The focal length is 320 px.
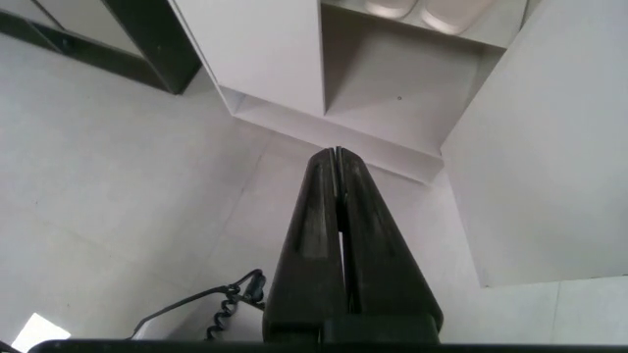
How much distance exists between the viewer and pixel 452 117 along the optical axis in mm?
737

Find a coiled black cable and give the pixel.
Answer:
[228, 308]
